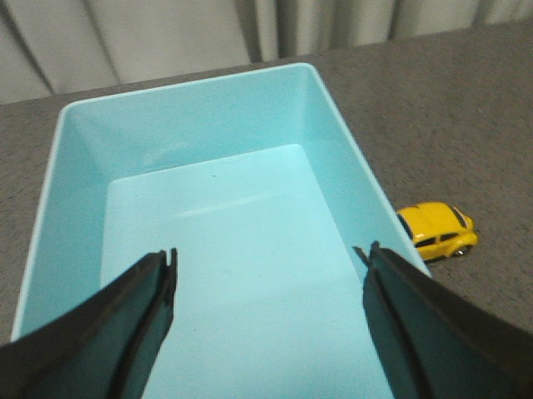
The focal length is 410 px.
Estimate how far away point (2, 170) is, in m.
0.478
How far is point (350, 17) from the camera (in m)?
0.607
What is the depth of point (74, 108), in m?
0.380
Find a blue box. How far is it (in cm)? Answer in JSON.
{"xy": [241, 170], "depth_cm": 44.5}
